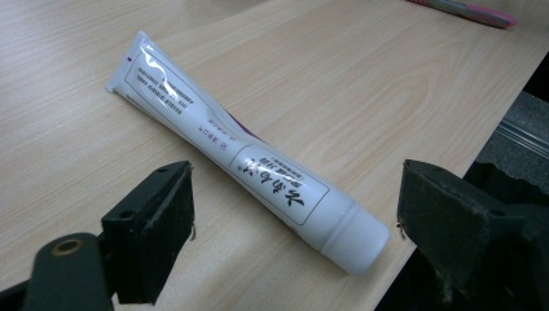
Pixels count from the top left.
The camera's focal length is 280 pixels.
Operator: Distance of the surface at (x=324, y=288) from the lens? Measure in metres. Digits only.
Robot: 0.128
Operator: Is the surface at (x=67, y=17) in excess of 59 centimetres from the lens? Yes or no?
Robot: no
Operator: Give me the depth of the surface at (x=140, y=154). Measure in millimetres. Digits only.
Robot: 164
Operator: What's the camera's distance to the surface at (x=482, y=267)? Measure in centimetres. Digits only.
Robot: 6.4
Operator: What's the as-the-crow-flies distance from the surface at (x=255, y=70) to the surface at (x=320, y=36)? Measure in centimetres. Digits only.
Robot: 7.7
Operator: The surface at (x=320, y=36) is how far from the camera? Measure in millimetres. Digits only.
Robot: 251
